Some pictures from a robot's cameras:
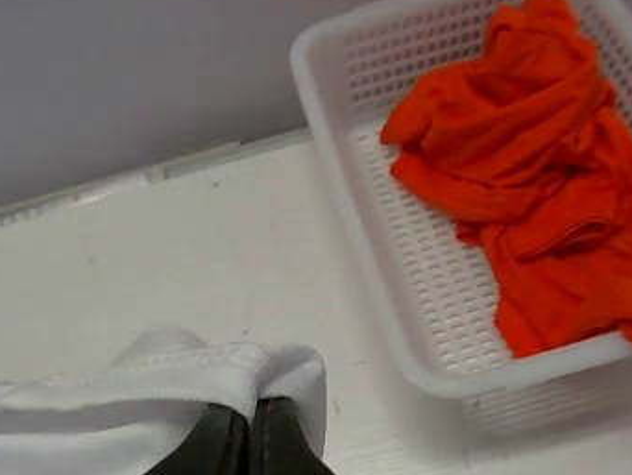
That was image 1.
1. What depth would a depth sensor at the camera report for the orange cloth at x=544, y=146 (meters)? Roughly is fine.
roughly 0.57 meters
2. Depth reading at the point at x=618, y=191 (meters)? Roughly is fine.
roughly 0.57 meters
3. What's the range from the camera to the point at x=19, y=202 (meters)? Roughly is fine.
roughly 0.70 meters
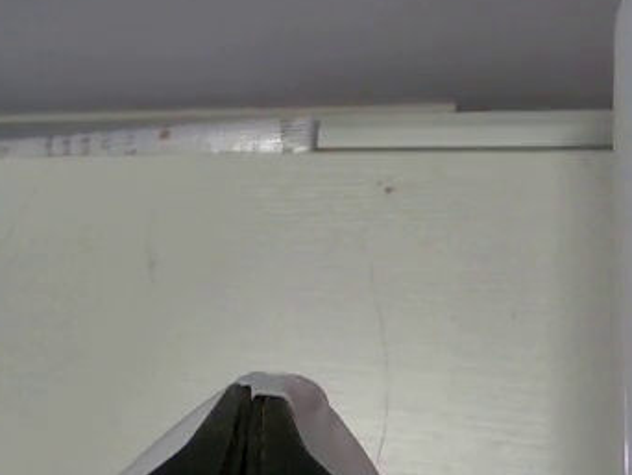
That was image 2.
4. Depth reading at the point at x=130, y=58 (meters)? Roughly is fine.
roughly 0.39 meters
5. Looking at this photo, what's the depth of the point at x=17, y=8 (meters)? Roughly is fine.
roughly 0.36 meters
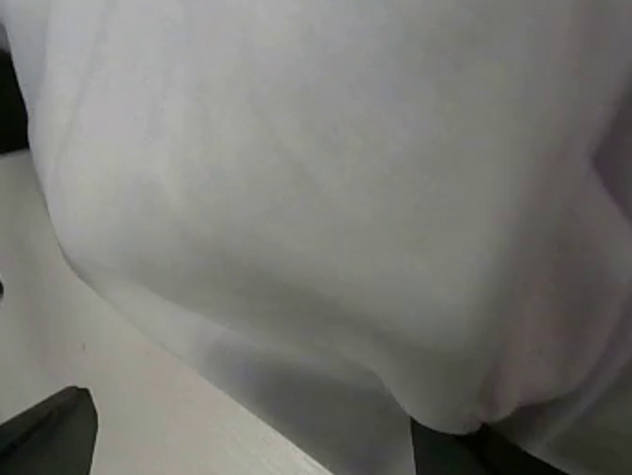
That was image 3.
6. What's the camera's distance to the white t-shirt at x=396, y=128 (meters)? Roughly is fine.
roughly 0.10 meters
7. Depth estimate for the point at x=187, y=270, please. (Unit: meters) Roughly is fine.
roughly 0.13 meters
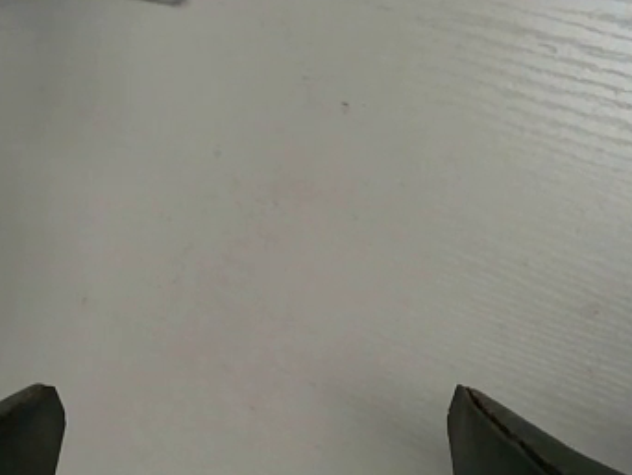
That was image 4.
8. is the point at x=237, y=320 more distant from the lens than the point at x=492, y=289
yes
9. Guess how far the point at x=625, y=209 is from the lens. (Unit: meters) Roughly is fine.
roughly 0.25 meters
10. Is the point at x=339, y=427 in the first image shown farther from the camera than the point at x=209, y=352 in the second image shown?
yes
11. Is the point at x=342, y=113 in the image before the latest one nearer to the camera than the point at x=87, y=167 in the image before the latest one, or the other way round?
the point at x=342, y=113 in the image before the latest one
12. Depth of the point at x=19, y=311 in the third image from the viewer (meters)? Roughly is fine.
roughly 0.38 meters
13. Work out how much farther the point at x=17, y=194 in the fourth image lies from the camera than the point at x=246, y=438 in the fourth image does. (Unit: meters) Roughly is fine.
roughly 0.09 meters
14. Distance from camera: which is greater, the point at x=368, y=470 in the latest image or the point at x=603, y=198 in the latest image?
the point at x=368, y=470 in the latest image
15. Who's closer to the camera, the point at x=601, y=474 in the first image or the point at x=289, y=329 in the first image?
the point at x=601, y=474 in the first image
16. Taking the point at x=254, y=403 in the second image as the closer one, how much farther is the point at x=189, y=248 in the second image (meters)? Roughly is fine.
roughly 0.26 meters
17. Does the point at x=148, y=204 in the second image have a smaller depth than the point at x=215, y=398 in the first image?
no
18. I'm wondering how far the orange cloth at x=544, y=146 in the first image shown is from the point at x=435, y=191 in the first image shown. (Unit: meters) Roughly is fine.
roughly 0.09 meters
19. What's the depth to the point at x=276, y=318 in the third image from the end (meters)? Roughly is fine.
roughly 0.37 meters
